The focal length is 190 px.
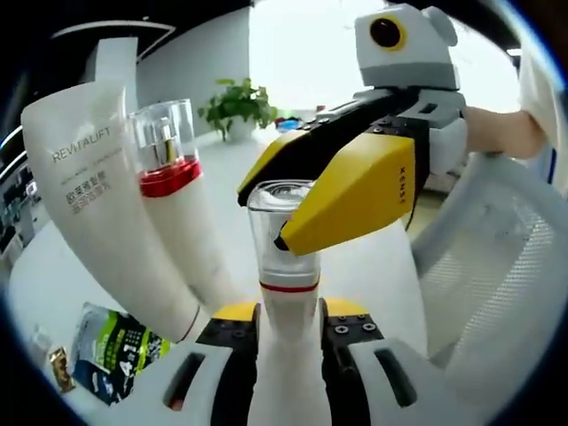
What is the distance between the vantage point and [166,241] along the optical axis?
0.296 feet

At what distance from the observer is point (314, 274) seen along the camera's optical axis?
0.259ft

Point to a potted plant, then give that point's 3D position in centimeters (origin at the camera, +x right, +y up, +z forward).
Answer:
[234,111], at (-24.2, 45.9, 74.5)

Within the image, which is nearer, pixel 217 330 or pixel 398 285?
pixel 217 330

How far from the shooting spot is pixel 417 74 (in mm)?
73

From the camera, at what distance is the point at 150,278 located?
0.243 feet

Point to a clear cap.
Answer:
[269, 232]

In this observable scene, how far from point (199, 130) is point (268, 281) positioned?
2963 mm

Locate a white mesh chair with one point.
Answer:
(496,293)

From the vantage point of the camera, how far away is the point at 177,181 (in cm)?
8.7

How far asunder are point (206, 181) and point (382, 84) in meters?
0.41

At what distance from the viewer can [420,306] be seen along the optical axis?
0.13 m

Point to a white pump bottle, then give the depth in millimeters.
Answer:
(177, 222), 92 millimeters

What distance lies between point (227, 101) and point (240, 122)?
0.13m

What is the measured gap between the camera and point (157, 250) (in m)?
0.08

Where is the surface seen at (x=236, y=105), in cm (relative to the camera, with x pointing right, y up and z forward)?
(-23.5, 48.8, 73.6)

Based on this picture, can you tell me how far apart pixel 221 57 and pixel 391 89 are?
2799 millimetres

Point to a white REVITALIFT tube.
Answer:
(94, 194)

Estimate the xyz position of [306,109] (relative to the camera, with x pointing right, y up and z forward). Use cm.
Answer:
(22.0, 122.2, 199.7)

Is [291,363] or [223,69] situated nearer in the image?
[291,363]

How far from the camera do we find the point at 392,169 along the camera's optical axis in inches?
1.81

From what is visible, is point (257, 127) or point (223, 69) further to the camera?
point (223, 69)
